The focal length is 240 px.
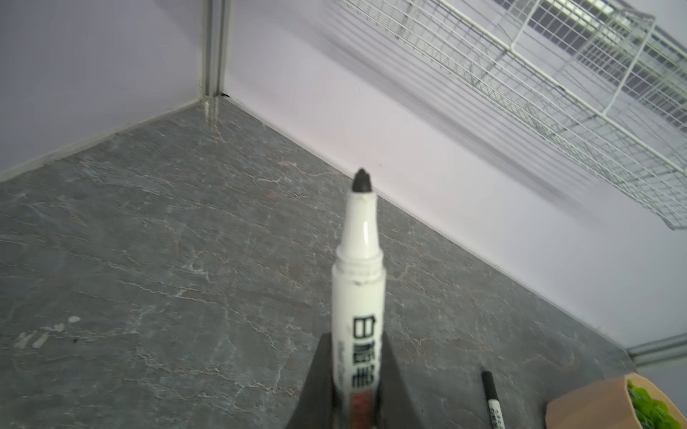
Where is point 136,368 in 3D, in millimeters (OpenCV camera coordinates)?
(-190, 132, 217)

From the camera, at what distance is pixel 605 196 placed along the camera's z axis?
0.449 m

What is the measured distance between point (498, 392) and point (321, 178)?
439 millimetres

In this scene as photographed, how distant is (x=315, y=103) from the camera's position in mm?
504

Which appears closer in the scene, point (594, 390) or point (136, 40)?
point (594, 390)

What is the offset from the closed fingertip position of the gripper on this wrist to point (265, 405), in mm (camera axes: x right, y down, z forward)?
(-81, 129, 145)

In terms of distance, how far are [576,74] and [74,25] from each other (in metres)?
0.666

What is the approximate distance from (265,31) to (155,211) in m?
0.360

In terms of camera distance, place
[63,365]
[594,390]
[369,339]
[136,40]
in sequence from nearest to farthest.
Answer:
[369,339] → [63,365] → [594,390] → [136,40]

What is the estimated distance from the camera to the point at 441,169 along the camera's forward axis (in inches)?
19.81

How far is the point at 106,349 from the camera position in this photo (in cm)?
21.6

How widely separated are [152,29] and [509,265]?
2.626 ft

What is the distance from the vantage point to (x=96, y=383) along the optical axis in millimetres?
202

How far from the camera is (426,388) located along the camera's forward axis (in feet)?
1.043

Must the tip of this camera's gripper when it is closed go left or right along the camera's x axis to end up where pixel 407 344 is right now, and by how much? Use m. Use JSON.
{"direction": "right", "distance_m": 0.085}

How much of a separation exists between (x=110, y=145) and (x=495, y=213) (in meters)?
0.679

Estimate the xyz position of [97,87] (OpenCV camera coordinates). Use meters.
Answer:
(-0.343, -0.158, 0.330)

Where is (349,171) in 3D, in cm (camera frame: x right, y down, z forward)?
(0.3, -8.5, 55.0)

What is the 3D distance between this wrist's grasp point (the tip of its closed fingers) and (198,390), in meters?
0.218

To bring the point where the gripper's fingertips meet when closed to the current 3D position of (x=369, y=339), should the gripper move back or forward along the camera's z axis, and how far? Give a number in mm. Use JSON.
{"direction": "back", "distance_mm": 35}

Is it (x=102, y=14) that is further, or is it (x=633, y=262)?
(x=633, y=262)

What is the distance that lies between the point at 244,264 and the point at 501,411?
0.393 m

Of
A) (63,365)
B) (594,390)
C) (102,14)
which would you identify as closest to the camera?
(63,365)

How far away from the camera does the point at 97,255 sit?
25.5 cm

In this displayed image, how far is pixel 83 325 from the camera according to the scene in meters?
0.219

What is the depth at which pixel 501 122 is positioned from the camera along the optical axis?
432 mm

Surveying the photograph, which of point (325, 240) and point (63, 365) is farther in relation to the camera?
point (325, 240)
